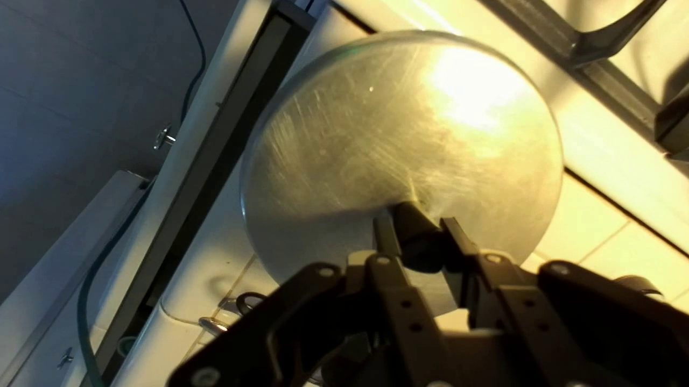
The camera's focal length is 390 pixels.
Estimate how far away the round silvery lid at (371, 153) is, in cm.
17.2
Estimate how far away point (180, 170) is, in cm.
30.8
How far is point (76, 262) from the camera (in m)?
0.862
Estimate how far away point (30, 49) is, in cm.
106.6
